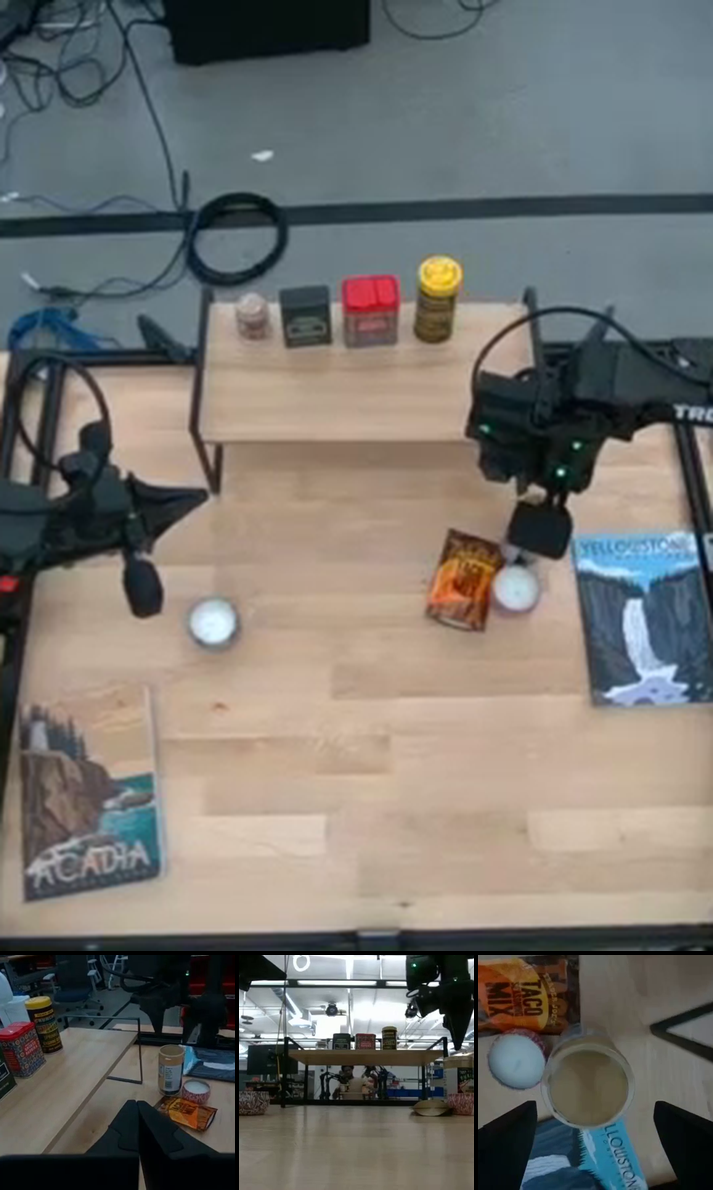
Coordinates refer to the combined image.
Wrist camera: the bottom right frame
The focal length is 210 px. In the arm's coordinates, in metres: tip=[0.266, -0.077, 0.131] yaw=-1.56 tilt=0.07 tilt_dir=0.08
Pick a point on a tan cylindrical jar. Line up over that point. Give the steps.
Tan cylindrical jar: at (589, 1085)
Spot straight below the gripper: (592, 1090)
Gap right in the image ≈ -0.003 m
Gap up in the image ≈ 0.003 m
Image right, in the arm's axes = (cos(yaw), sin(yaw)) = (cos(-1.56), sin(-1.56)) = (0.011, -1.000)
Image up, in the arm's axes = (-sin(yaw), cos(yaw)) = (1.000, 0.011)
Move = gap right × image right + gap up × image up = -0.003 × (0.011, -1.000) + 0.003 × (1.000, 0.011) = (0.003, 0.003) m
Target = tip + move = (0.266, -0.077) + (0.003, 0.003) = (0.269, -0.074) m
Length of the move = √(0.003² + 0.003²) = 0.004 m
Lined up before the move (within 0.02 m)? 0.004 < 0.02, so yes
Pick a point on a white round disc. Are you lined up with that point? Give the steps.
White round disc: at (517, 1059)
Spot straight below the gripper: (592, 1090)
Gap right in the image ≈ -0.069 m
Gap up in the image ≈ 0.003 m
Image right, in the arm's axes = (cos(yaw), sin(yaw)) = (cos(-1.56), sin(-1.56)) = (0.011, -1.000)
Image up, in the arm's axes = (-sin(yaw), cos(yaw)) = (1.000, 0.011)
Move = gap right × image right + gap up × image up = -0.069 × (0.011, -1.000) + 0.003 × (1.000, 0.011) = (0.002, 0.069) m
Target = tip + move = (0.266, -0.077) + (0.002, 0.069) = (0.268, -0.008) m
Length of the move = √(0.002² + 0.069²) = 0.069 m
Lined up (within 0.02 m)? 0.069 ≥ 0.02, so no
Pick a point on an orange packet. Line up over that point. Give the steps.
Orange packet: at (512, 995)
Spot straight below the gripper: (592, 1090)
Gap right in the image ≈ -0.074 m
Gap up in the image ≈ 0.063 m
Image right, in the arm's axes = (cos(yaw), sin(yaw)) = (cos(-1.56), sin(-1.56)) = (0.011, -1.000)
Image up, in the arm's axes = (-sin(yaw), cos(yaw)) = (1.000, 0.011)
Move = gap right × image right + gap up × image up = -0.074 × (0.011, -1.000) + 0.063 × (1.000, 0.011) = (0.062, 0.075) m
Target = tip + move = (0.266, -0.077) + (0.062, 0.075) = (0.328, -0.002) m
Length of the move = √(0.062² + 0.075²) = 0.097 m
Lined up before the move (within 0.02 m)? 0.097 ≥ 0.02, so no
